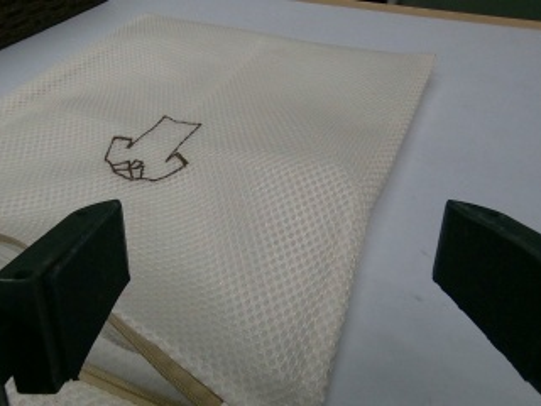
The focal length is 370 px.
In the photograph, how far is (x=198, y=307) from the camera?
6.42 inches

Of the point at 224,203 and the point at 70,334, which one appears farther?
the point at 224,203

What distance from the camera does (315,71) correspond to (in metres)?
0.31

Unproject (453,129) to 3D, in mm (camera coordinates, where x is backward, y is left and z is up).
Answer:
(-262, -127, 51)

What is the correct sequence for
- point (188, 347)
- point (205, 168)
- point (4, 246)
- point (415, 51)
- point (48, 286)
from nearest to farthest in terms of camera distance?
point (48, 286) < point (188, 347) < point (4, 246) < point (205, 168) < point (415, 51)

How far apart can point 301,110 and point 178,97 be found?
9.7cm

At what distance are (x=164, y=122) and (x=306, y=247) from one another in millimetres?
145

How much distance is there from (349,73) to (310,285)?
0.667 feet

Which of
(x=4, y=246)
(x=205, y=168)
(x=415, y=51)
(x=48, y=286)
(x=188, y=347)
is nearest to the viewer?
(x=48, y=286)

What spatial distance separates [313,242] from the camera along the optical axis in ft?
0.61

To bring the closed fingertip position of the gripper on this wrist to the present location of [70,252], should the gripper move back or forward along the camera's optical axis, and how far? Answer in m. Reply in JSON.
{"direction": "back", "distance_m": 0.044}

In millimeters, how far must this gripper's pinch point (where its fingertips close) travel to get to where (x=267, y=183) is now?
106

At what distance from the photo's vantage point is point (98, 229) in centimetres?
8.0

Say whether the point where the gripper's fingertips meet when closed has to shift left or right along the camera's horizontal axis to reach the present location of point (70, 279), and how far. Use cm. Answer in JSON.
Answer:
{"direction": "left", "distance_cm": 4.0}

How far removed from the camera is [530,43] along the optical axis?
35.8 centimetres

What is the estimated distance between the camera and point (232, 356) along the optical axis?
148 millimetres

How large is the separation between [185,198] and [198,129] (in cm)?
6.6

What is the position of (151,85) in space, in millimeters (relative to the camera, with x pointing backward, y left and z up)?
(-297, 98, 97)

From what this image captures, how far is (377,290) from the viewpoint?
6.80 inches

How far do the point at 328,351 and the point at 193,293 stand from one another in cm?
6.4

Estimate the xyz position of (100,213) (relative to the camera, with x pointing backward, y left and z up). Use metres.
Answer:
(-0.085, 0.041, -0.003)

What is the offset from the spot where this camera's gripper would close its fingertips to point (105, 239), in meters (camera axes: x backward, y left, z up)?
(0.030, 0.040, -0.002)

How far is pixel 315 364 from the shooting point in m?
0.14

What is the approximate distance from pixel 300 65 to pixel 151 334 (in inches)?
9.89

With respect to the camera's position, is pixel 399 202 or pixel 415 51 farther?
pixel 415 51

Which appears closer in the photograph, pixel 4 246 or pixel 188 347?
pixel 188 347

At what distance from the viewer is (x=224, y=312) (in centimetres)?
16.1
